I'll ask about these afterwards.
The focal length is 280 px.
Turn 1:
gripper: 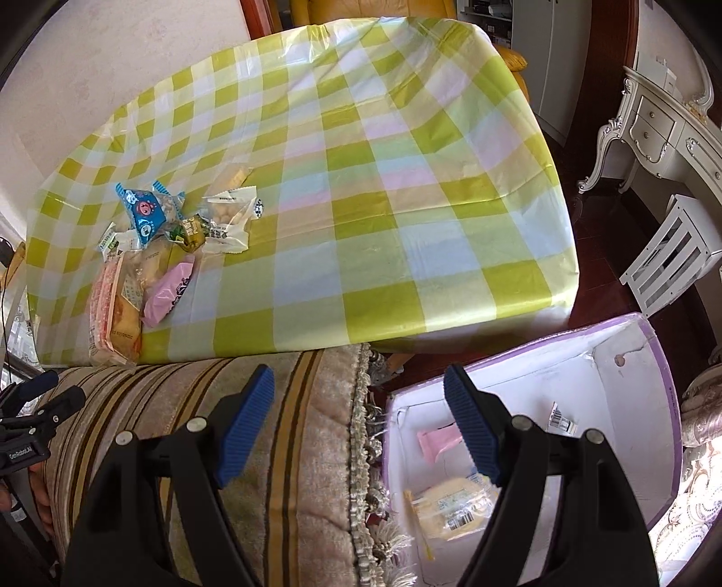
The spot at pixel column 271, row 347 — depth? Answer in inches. 8.0 inches
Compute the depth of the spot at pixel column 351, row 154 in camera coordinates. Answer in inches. 12.2 inches
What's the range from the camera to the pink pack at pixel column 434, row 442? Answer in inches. 9.9 inches
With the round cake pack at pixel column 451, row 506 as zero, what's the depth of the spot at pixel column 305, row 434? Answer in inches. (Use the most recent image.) -2.1 inches
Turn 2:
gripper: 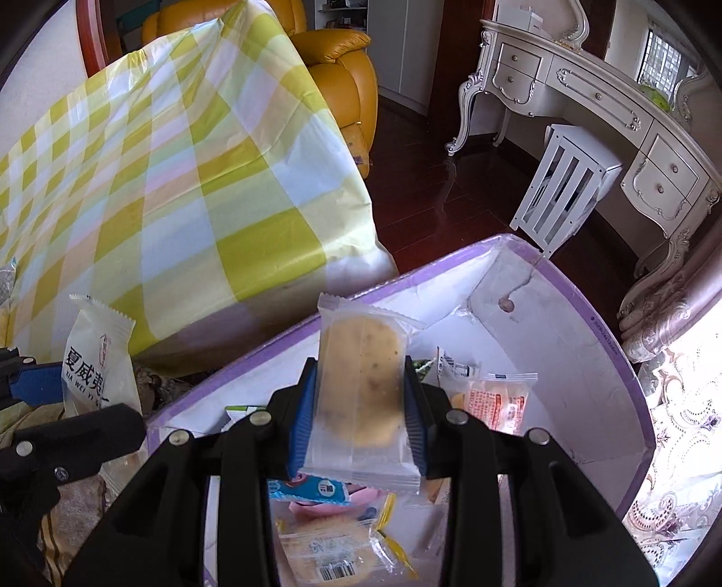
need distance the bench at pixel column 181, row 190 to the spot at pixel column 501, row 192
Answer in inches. 53.5 inches
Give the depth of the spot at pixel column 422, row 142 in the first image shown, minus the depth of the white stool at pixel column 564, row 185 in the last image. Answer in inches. -16.6 inches
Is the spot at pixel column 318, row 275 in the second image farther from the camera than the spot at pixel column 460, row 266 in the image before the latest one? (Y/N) N
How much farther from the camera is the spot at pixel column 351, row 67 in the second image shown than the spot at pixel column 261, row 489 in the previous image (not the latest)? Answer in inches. 25.4 inches
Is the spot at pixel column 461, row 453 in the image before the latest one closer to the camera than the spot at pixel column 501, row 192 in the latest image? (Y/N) Y
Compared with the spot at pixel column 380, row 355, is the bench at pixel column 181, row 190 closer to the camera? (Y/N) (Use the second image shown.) N
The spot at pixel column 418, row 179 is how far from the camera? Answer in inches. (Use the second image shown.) 45.9 inches
